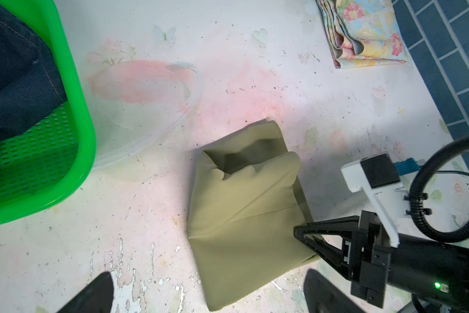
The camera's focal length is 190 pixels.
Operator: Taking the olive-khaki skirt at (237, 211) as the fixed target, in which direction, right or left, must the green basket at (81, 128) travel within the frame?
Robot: right
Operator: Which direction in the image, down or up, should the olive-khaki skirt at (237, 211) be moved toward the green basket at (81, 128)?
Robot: up
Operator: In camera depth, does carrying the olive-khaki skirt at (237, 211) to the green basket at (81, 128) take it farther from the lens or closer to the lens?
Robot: closer
